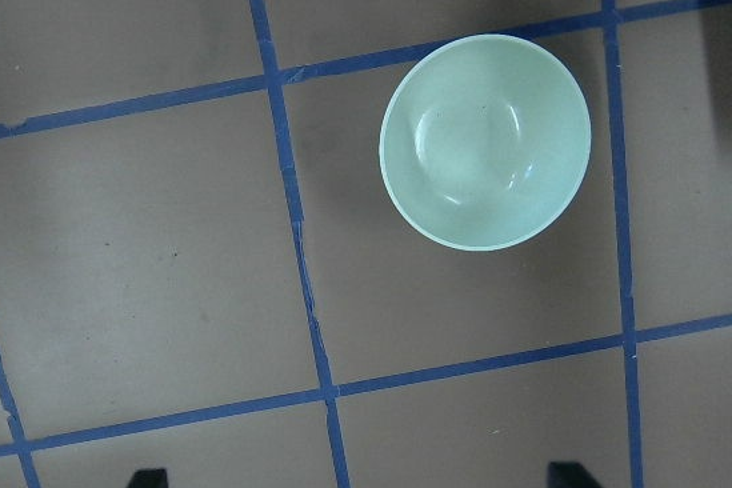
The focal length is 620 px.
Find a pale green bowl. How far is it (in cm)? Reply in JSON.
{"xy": [484, 136], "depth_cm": 44.3}
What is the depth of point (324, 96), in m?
0.44
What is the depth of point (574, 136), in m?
0.40
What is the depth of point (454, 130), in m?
0.44
